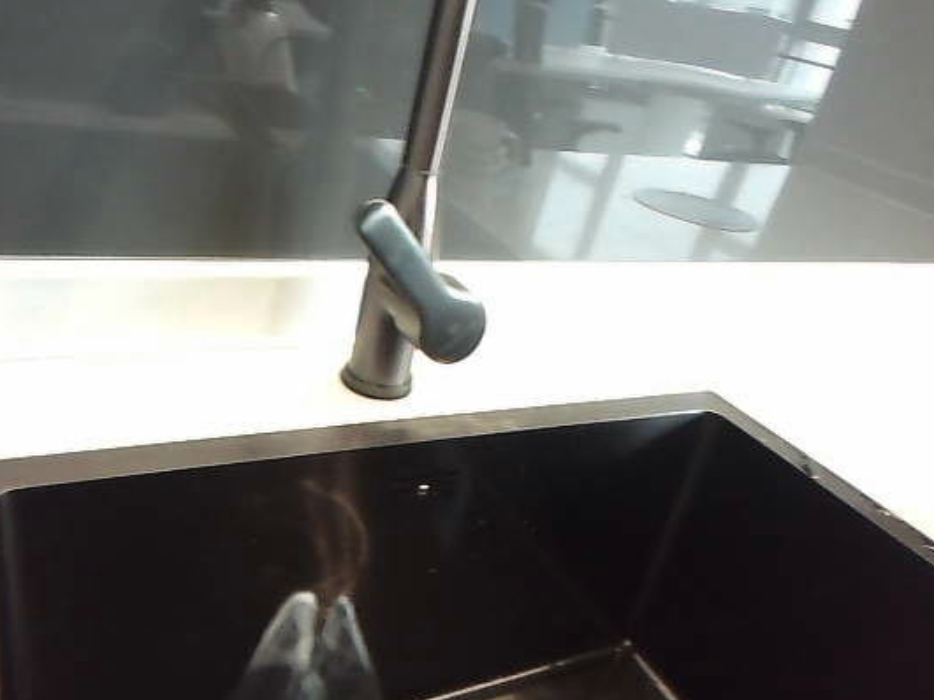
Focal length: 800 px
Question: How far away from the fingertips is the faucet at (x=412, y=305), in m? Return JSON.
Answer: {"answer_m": 0.333}

